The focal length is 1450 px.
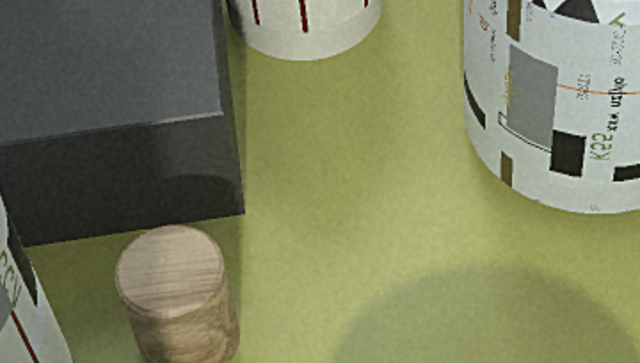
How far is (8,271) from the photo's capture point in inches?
14.35

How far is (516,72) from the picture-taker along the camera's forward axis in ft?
1.372

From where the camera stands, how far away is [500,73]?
426 millimetres

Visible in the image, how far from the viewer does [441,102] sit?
19.52 inches

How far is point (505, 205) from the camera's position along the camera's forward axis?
470 mm

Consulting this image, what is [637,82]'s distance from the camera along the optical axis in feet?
1.322
